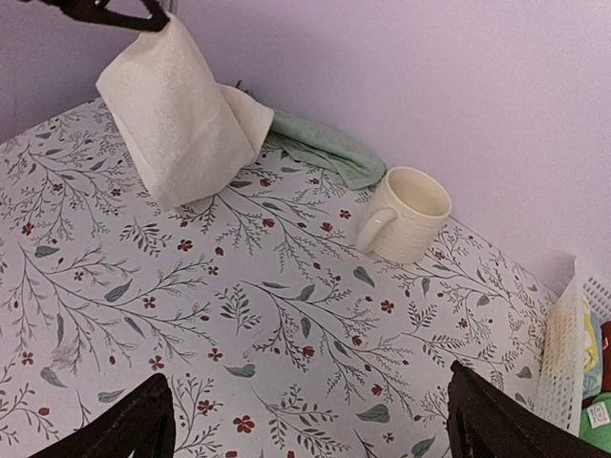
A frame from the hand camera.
(1) To approach the mug, should a gripper at the image's centre head right or left in the picture?
Solution: Right
(2) To approach the mug from its side facing toward the gripper, should you come in from the left or right, in the camera's view?
Solution: Left
(3) Suppose a robot must pull the white basket at column 560, row 381, not push it, so it ends up further off-centre in the image. Which side of the white basket at column 560, row 381 should the gripper hold, right or left?
Solution: Right
